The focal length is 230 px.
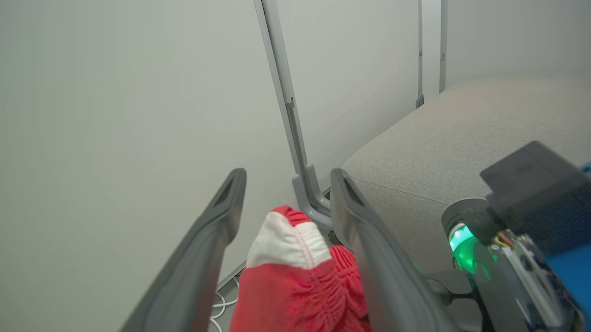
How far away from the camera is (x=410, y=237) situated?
444 millimetres

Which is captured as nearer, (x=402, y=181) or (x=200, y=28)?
(x=402, y=181)

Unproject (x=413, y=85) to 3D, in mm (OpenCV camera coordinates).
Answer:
(731, -448, 1382)

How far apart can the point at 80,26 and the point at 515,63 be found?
5.116ft

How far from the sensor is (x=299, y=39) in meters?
0.731

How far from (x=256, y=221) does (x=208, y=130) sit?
0.326 meters

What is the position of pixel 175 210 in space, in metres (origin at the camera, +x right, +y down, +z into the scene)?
(-0.289, 0.125, 0.548)

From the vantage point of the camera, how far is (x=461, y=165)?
1.435ft

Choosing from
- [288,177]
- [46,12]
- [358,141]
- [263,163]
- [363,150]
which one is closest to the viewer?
[46,12]

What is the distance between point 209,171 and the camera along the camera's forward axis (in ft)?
1.945

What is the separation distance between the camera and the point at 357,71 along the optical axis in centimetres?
96.9

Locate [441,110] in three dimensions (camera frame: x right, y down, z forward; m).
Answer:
(0.463, -0.150, 0.703)

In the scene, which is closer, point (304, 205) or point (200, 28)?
point (200, 28)

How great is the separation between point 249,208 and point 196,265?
65.0 centimetres

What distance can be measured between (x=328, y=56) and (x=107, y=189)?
2.526 feet

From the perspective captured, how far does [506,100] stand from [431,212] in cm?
53.1

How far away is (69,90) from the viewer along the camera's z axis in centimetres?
38.7

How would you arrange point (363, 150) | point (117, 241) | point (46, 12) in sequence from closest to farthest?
1. point (46, 12)
2. point (117, 241)
3. point (363, 150)

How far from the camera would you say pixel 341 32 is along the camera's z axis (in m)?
0.858

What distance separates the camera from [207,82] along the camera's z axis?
0.554 m

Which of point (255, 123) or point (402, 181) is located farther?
point (255, 123)

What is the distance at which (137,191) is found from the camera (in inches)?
19.21

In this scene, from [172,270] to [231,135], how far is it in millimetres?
583
